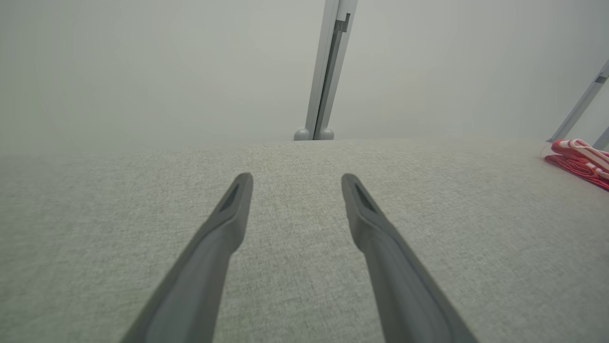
Judging by eye, the spot at pixel 307,283 is 125 millimeters from the camera.
Measured in 3D, the distance from the spot at pixel 319,203 to the spot at pixel 465,267 is 103 millimeters.
In this image, the depth of the spot at pixel 405,134 is roughly 694 millimeters.
Seen from the camera, the spot at pixel 503,238 lies at a depth of 169 millimeters.
